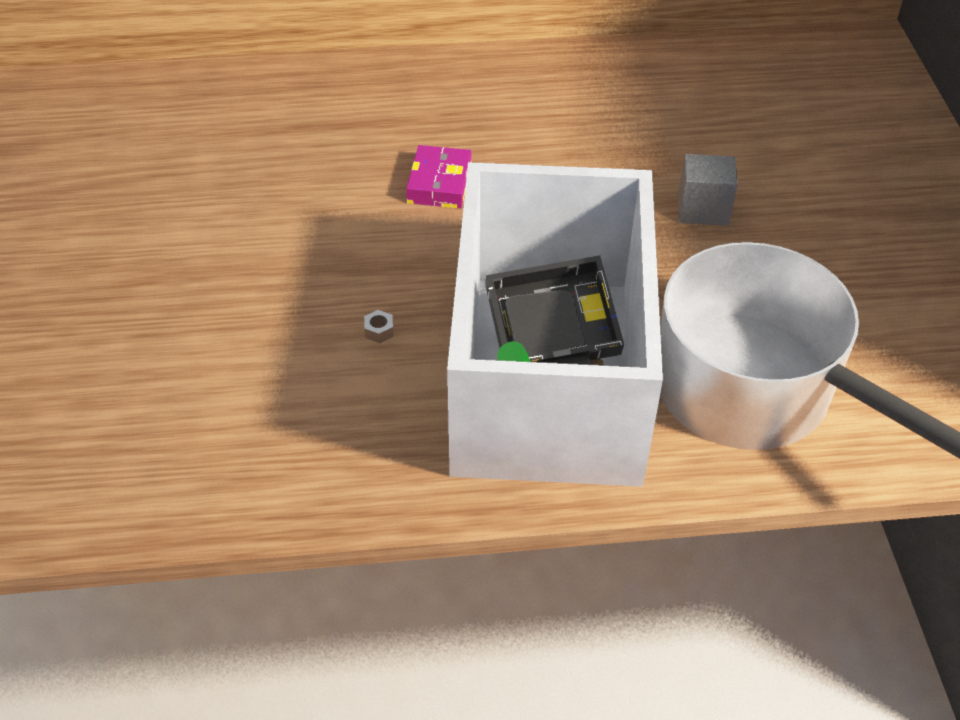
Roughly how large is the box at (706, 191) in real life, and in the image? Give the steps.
Actual span ≈ 8.3 cm
Endpoints: (705, 223), (709, 155)
Apparent span = √((709 - 705)² + (223 - 155)²) = 68 px
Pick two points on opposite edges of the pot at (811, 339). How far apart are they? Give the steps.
Actual span ≈ 18.8 cm
Endpoints: (808, 434), (815, 261)
Apparent span = √((815 - 808)² + (434 - 261)²) = 173 px
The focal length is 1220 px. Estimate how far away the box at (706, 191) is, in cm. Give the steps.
Depth = focal length × actual span / apparent span = 1220 × 8.3 / 68 = 148.9 cm
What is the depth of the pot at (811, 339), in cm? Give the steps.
Depth = focal length × actual span / apparent span = 1220 × 18.8 / 173 = 132.6 cm
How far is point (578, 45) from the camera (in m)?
1.774
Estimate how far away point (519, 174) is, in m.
1.325
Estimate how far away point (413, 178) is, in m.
1.538
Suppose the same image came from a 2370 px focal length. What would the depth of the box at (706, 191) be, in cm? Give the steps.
Depth = focal length × actual span / apparent span = 2370 × 8.3 / 68 = 289.3 cm
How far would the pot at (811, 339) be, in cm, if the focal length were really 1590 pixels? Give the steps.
Depth = focal length × actual span / apparent span = 1590 × 18.8 / 173 = 172.8 cm
